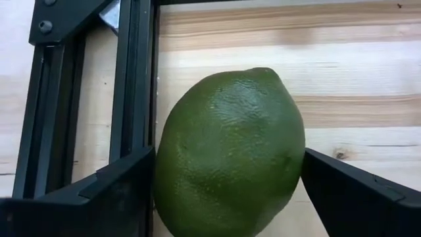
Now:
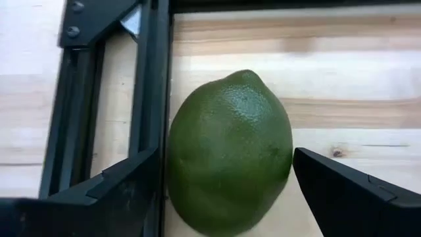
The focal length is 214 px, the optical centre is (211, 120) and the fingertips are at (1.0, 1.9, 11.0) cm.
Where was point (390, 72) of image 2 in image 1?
[397, 64]
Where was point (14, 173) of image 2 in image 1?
out of view
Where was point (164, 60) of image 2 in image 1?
[148, 57]
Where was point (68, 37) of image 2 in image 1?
[40, 33]
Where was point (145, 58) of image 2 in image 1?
[126, 54]
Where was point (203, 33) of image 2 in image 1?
[192, 26]
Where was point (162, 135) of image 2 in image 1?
[146, 140]
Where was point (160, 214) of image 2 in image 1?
[147, 224]
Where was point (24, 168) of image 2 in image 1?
out of view
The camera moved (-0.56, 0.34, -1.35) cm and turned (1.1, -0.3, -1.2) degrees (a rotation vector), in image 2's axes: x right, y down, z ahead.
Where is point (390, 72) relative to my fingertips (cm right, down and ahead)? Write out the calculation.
Same point in image 1: (397, 64)
Lens distortion: small
Corrected for the turn = (397, 64) rotated by (-1.1, 0.3, 1.2) degrees = (399, 72)
Parallax in x = 399 − 390 = 9 px, too small to triangulate
Estimated depth ≈ 15.5 cm
Right of the camera ≈ 13.2 cm
Down from the camera ≈ -3.5 cm
Offset = (right, down, depth) − fingertips = (13.2, -3.5, 15.5) − (1.0, 1.9, 11.0) = (12.2, -5.4, 4.5) cm
Would closing now pinch that exact spot? no
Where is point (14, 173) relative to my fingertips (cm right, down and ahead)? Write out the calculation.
Same point in image 1: out of view, so can't triangulate
Estimated depth ≈ 15.9 cm
Right of the camera ≈ -14.9 cm
Down from the camera ≈ 4.0 cm
Offset = (right, down, depth) − fingertips = (-14.9, 4.0, 15.9) − (1.0, 1.9, 11.0) = (-15.9, 2.1, 4.9) cm
Would closing now pinch that exact spot? no
